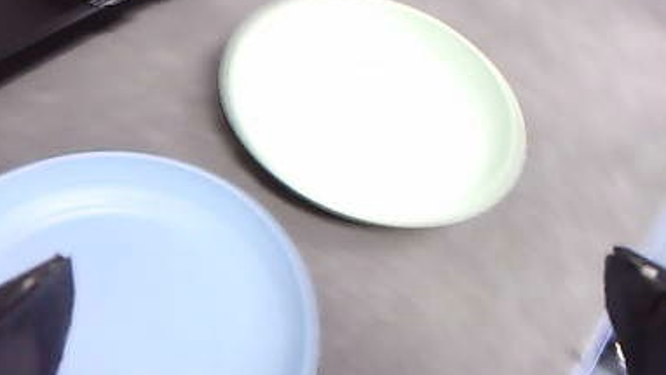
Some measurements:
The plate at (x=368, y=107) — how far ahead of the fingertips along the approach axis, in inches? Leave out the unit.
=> 15.6
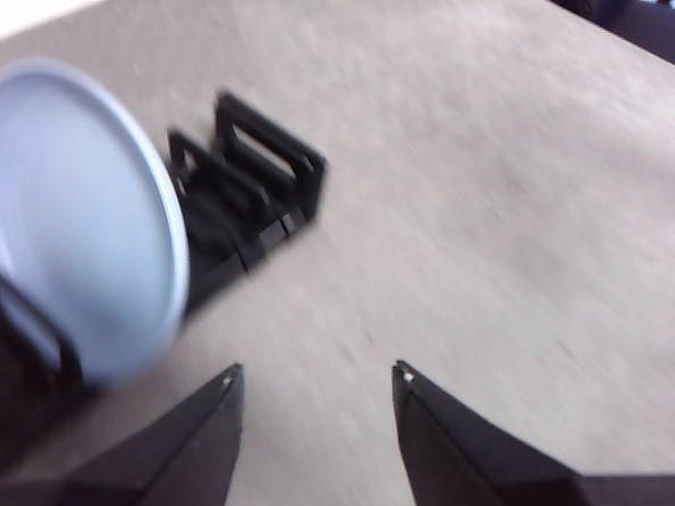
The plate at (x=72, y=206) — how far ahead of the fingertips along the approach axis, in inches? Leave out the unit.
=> 8.5
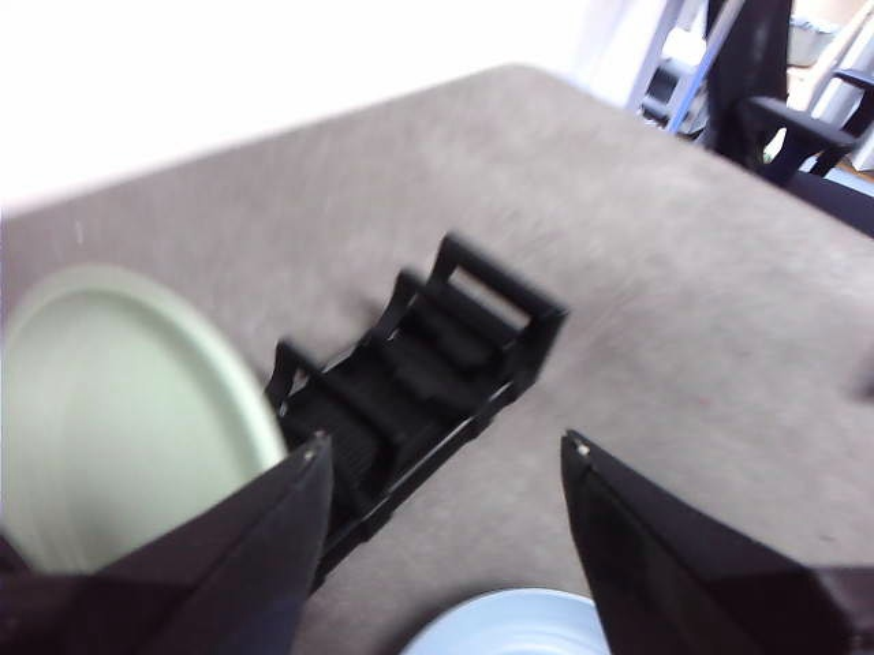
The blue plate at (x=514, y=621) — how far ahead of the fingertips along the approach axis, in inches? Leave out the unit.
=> 6.2
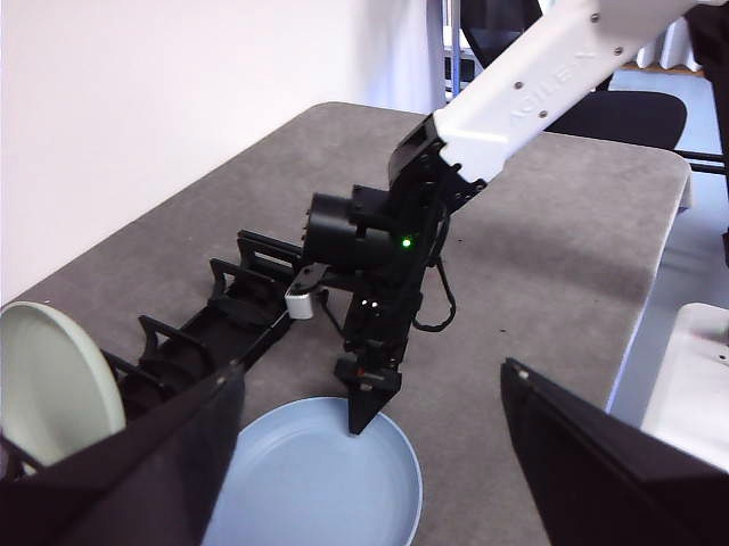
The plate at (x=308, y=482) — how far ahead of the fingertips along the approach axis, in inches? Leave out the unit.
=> 10.8
